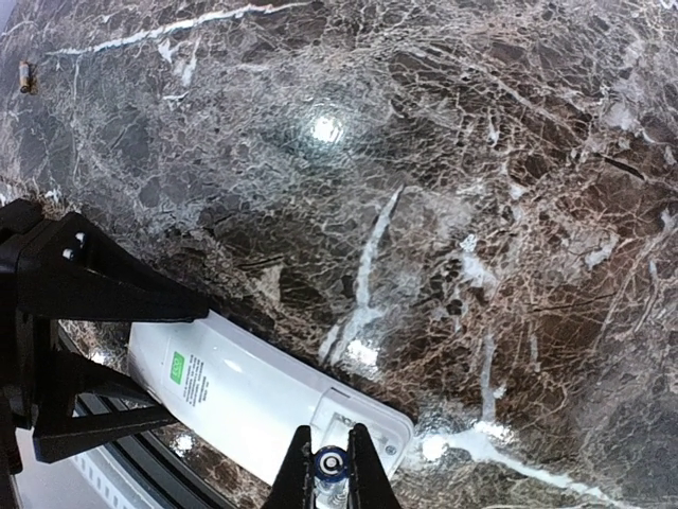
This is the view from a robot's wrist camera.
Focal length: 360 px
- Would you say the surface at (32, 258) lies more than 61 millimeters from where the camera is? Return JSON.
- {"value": true}
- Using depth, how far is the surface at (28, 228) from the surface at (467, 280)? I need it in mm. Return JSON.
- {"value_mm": 166}
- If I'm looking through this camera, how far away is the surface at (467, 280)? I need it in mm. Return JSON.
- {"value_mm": 119}
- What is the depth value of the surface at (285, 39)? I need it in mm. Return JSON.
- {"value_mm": 140}
